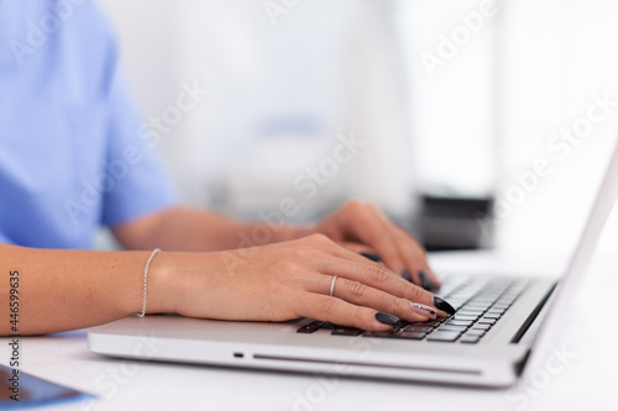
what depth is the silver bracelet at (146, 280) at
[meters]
Estimated at 0.668 meters.

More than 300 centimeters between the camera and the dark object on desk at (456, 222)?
No.

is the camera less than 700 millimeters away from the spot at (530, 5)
No.

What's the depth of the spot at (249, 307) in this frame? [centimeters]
About 65.0 centimeters.

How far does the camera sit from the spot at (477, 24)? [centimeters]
It's about 195.6 centimeters away.

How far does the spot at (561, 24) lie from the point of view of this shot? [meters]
1.801 meters.

